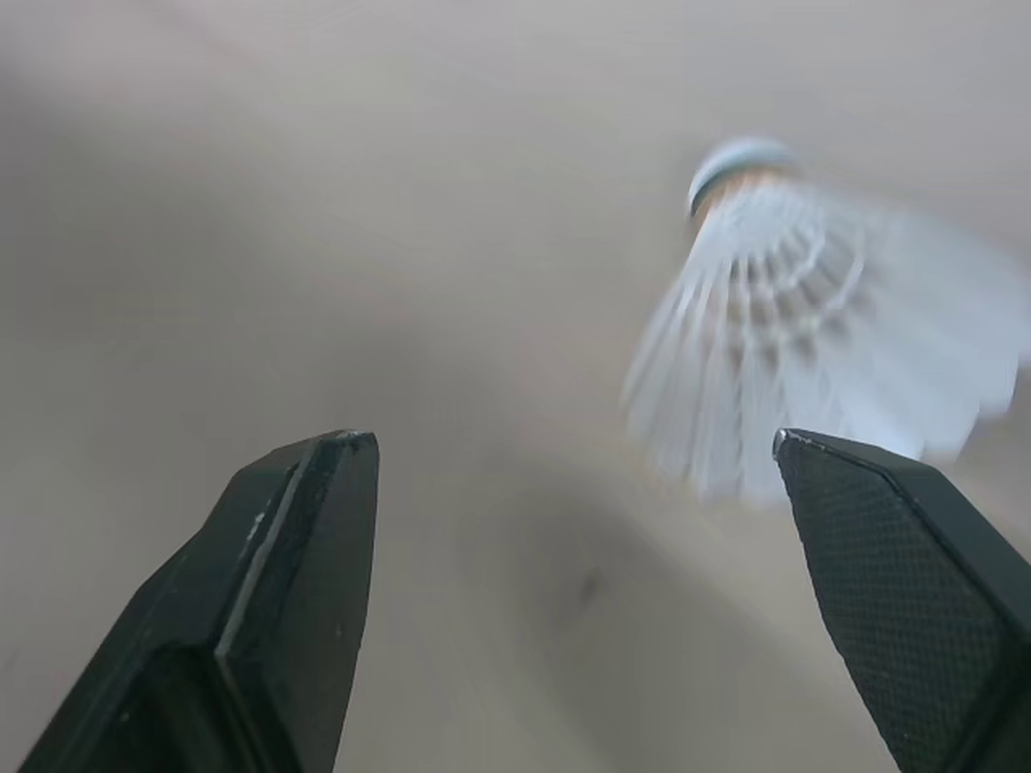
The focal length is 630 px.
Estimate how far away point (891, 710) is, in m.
0.070
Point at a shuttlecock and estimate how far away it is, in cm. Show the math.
Position in the image: (820, 355)
Edges: (670, 287), (970, 430)
Size in pixels = sqrt((970 - 670)**2 + (430 - 287)**2) = 332 px
Actual size ~ 7.3 cm
Depth = focal length * actual size / size in pixels = 630 * 7.3 / 332 = 13.9 cm
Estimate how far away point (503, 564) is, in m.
0.112
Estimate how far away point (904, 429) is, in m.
0.137
